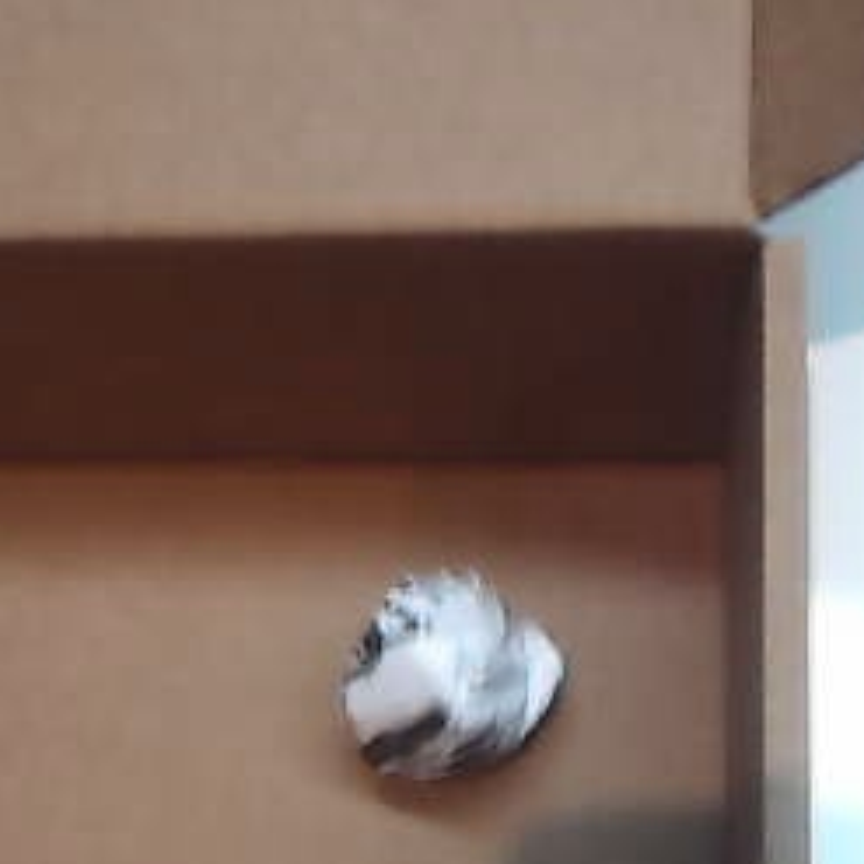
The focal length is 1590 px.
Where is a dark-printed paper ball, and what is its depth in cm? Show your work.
Location: (449, 676)
Edge pixels: (375, 771), (510, 606)
Span in pixels = √((510 - 375)² + (771 - 606)²) = 213 px
True span ≈ 3.2 cm
Depth = focal length × true span / span in pixels = 1590 × 3.2 / 213 = 23.9 cm
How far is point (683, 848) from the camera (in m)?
0.24
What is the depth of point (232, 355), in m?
0.25
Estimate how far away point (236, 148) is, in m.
0.23
